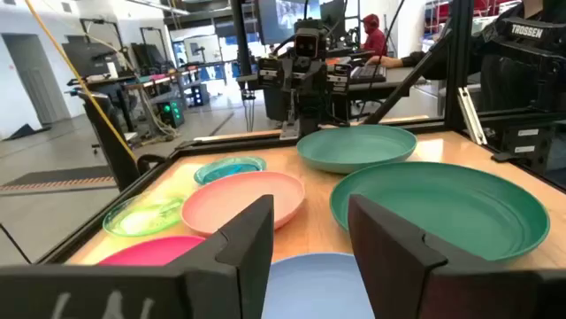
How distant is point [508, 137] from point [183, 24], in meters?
Roughly 5.084 m
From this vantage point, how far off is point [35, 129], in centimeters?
Roughly 506.6 cm
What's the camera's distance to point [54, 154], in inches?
Roughly 164.4 in
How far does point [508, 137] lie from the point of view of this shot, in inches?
Roughly 30.5 in
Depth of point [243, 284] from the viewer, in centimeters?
Roughly 6.1 cm
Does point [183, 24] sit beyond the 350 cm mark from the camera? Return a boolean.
True
